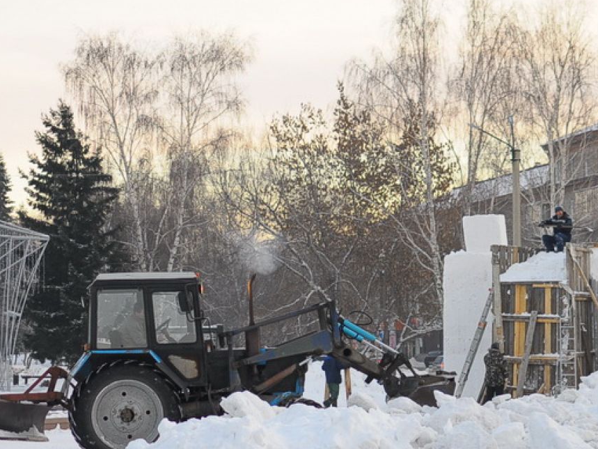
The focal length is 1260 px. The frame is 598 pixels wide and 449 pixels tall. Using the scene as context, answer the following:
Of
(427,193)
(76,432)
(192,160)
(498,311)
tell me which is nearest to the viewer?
(76,432)

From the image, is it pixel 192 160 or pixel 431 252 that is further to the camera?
pixel 192 160

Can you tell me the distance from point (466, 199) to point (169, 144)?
9.39 m

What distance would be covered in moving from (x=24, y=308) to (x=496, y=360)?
1990 centimetres

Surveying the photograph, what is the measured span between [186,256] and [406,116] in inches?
665

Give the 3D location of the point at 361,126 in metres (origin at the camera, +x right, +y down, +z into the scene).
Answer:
(1.92, -3.00, 38.79)

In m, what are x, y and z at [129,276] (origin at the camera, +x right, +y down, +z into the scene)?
(-1.92, 0.59, 14.36)

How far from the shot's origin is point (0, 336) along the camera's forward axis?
3587cm

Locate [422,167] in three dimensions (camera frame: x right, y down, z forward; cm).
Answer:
(341, -157, 3505)

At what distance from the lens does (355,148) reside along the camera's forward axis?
3885 centimetres

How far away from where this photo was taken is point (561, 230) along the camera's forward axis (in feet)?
68.2

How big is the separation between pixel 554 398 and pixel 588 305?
7.21 meters

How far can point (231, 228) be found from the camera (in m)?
44.8

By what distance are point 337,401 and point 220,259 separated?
119ft

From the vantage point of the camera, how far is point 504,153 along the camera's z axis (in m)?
40.2

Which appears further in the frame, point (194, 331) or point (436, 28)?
point (436, 28)

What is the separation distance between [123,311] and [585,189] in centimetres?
3512

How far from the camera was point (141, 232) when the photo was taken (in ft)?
126

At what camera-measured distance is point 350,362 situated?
1383 centimetres

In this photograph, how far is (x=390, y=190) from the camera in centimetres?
3727

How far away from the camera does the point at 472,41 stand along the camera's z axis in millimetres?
32437

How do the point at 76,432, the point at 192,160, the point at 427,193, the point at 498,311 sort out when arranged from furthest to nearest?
the point at 192,160 → the point at 427,193 → the point at 498,311 → the point at 76,432
